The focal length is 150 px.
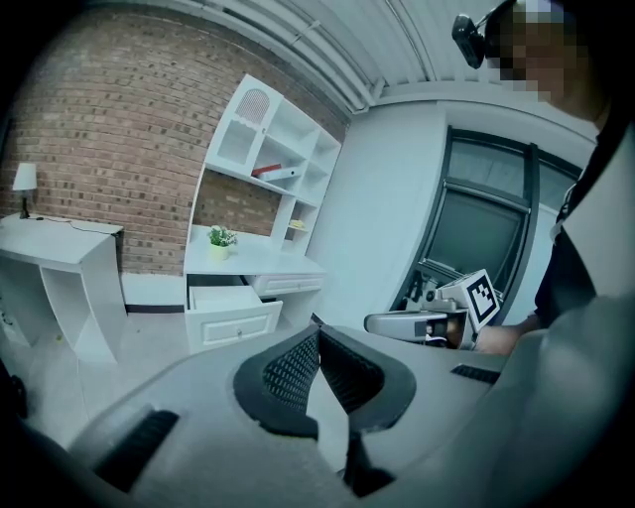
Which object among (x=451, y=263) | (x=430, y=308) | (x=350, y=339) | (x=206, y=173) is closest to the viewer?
(x=350, y=339)

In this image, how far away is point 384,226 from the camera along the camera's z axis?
1237 mm

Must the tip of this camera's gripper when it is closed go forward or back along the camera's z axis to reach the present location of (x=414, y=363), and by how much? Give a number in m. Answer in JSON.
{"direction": "back", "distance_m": 0.062}

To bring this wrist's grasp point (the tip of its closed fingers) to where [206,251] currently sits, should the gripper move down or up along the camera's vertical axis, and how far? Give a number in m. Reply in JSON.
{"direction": "up", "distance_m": 0.054}

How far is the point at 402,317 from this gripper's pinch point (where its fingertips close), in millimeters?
111

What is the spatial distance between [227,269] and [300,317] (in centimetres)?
98.1

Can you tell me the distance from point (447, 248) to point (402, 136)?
1166 millimetres

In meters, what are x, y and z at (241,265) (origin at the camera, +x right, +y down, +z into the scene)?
(-0.430, 0.078, 0.794)

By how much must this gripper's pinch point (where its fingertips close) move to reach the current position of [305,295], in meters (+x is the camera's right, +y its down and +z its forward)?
(-0.128, 0.367, 1.295)

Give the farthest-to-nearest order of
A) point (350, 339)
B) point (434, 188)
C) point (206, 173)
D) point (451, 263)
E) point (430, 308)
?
point (451, 263)
point (434, 188)
point (206, 173)
point (430, 308)
point (350, 339)

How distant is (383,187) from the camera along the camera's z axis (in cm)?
126.1

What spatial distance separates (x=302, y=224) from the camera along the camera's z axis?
1344mm

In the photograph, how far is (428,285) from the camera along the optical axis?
1241 millimetres

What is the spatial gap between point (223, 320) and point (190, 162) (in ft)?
3.677

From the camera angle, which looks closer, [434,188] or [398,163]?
[434,188]

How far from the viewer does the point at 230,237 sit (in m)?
0.797

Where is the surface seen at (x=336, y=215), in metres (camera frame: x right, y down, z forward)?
(0.207, -0.386, 1.580)

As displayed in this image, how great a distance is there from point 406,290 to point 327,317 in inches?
33.96

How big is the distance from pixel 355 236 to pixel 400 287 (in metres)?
0.642

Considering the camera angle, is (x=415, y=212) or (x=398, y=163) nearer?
(x=415, y=212)

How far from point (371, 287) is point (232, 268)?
1093 mm

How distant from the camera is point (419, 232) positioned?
105.0cm

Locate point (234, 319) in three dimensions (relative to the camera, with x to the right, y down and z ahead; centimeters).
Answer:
(-31.6, 26.2, 50.1)

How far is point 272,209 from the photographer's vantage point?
55.02 inches

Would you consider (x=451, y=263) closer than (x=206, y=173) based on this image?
No

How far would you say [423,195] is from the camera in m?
1.030

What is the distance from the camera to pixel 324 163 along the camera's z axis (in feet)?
4.406
